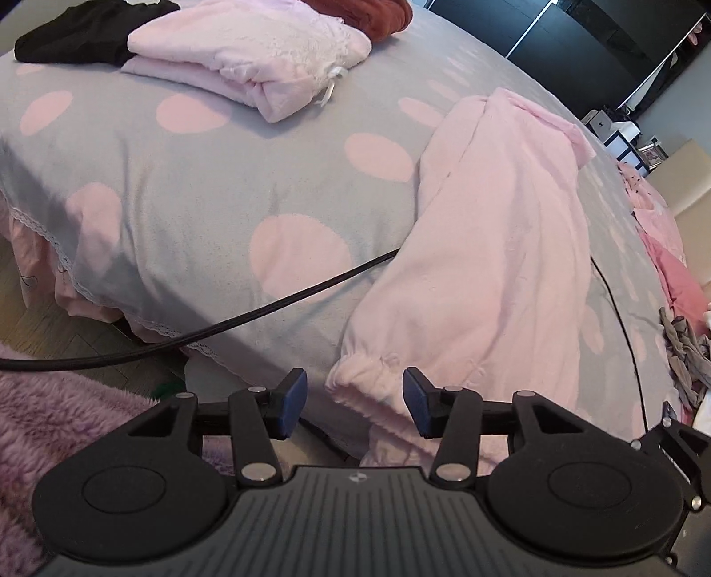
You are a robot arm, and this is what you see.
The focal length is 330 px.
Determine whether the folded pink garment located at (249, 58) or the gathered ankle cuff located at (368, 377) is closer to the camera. Should be the gathered ankle cuff.
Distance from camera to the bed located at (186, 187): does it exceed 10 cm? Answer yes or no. Yes.
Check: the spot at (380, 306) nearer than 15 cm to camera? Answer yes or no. No.
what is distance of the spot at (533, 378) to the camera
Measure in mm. Depth: 222 mm.
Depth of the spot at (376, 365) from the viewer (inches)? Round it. Roughly 7 in from the viewpoint.
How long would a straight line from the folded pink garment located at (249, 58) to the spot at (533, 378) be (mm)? Roughly 353 mm.
